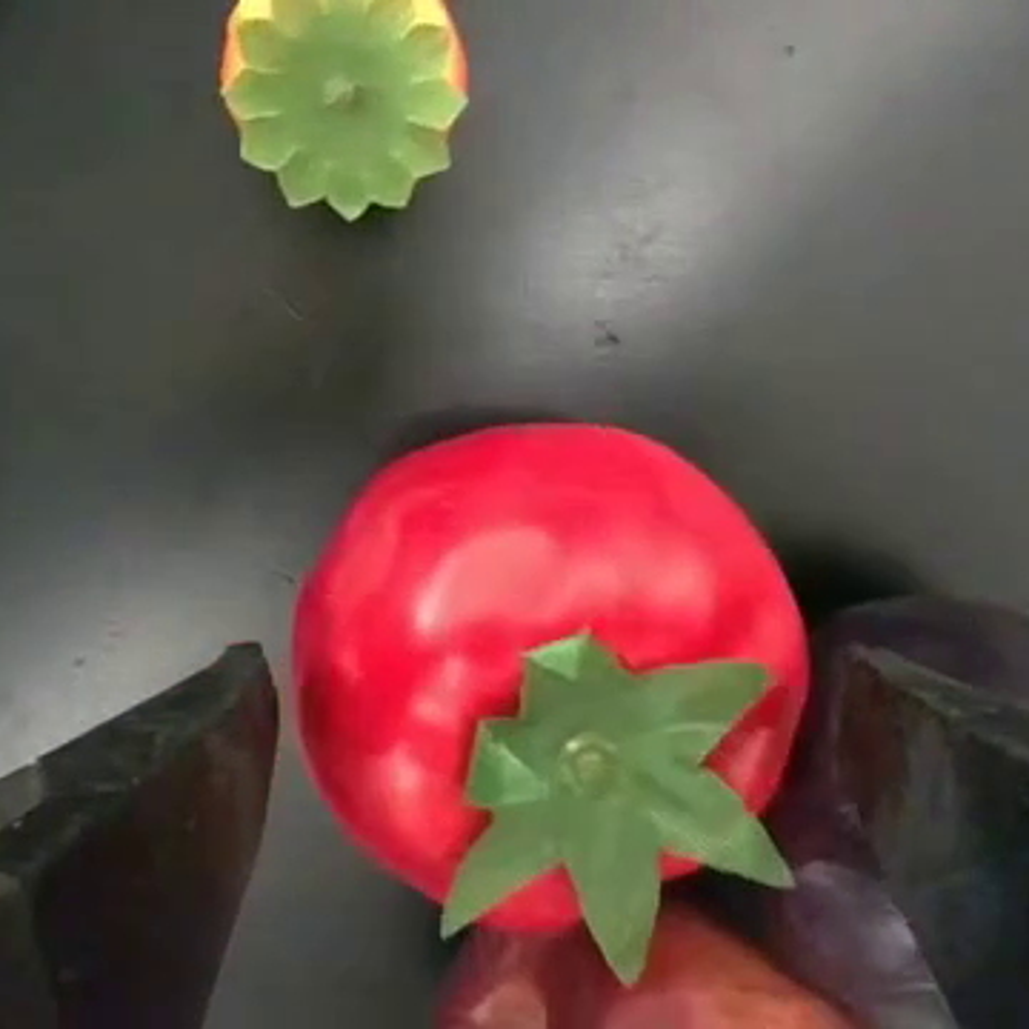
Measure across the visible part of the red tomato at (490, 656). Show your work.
Physical size: about 6.2 cm
Opposite edges: (300, 710), (782, 575)
Apparent size = sqrt((782 - 300)^2 + (710 - 575)^2) = 501 px
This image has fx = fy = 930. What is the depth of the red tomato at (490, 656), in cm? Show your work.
Distance from the camera = focal length * physical size / apparent size = 930 * 6.2 / 501 = 11.5 cm
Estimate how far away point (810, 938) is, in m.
0.129
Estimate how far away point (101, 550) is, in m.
0.158
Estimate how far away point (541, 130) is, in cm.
14.6
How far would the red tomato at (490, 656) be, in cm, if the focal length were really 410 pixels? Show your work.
Distance from the camera = focal length * physical size / apparent size = 410 * 6.2 / 501 = 5.1 cm
